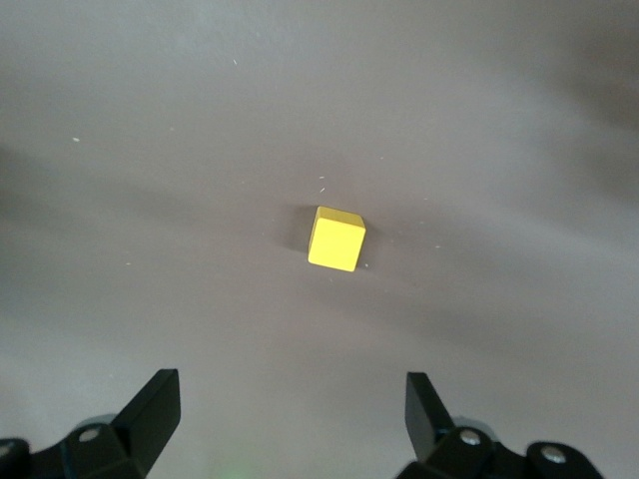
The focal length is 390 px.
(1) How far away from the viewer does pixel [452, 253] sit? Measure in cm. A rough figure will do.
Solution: 44 cm
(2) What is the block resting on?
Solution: A plain grey surface
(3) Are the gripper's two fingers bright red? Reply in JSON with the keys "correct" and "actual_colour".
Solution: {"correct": false, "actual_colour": "black"}
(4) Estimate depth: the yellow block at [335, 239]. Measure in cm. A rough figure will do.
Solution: 39 cm
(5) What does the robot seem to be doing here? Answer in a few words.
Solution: Reaching to pick up a block
